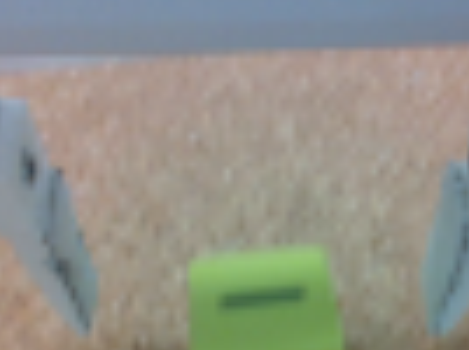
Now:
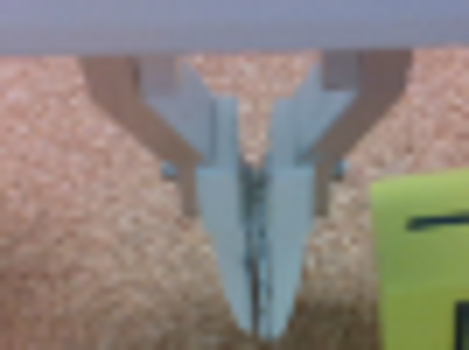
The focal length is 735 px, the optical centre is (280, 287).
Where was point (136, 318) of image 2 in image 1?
out of view
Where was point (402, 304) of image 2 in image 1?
out of view
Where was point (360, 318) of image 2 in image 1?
out of view
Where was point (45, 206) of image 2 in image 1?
out of view
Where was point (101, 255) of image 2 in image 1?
out of view
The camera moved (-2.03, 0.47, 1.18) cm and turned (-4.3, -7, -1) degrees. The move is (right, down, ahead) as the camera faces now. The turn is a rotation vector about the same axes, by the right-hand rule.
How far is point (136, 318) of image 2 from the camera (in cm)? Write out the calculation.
In image 1: out of view, so can't triangulate
Depth ≈ 20.0 cm
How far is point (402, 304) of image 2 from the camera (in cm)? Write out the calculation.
In image 1: out of view, so can't triangulate
Depth ≈ 15.2 cm
